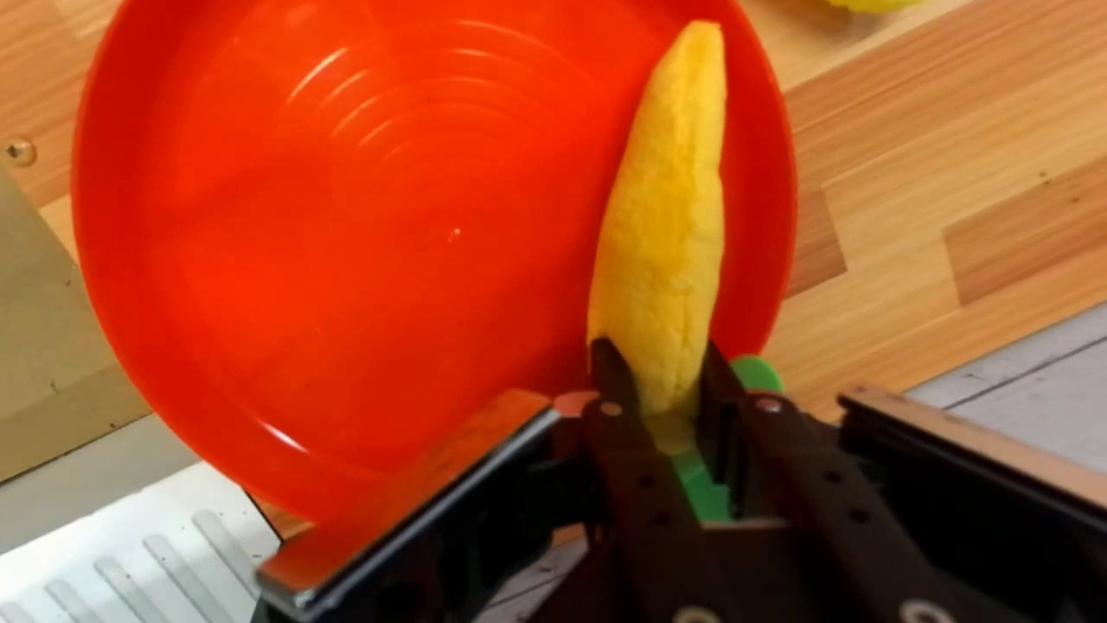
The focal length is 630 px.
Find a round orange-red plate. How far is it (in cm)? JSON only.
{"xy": [364, 260], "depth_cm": 19.0}
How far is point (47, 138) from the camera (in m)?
0.172
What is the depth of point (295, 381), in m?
0.199
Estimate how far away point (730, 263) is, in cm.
19.2
